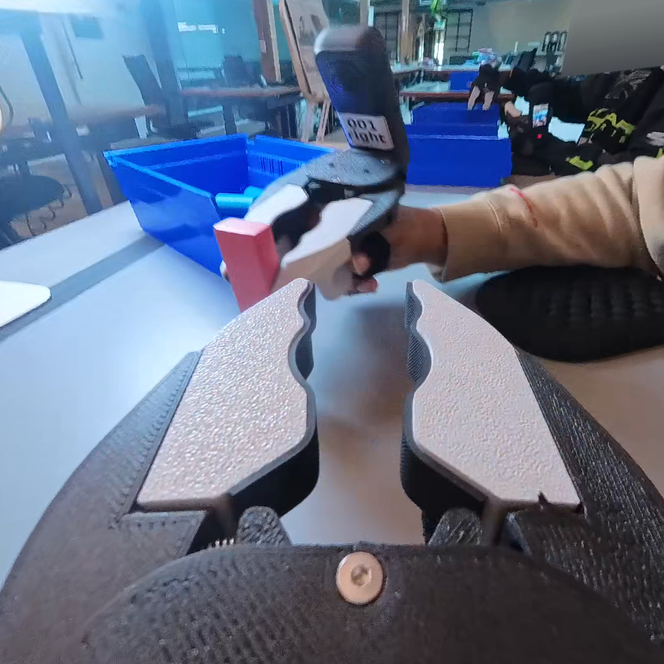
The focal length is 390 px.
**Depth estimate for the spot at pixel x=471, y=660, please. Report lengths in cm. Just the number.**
4.4

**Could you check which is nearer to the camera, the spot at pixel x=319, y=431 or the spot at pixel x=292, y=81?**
spot at pixel x=319, y=431

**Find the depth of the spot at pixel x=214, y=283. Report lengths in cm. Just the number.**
43.2

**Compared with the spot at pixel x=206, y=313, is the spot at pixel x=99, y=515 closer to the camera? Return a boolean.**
true

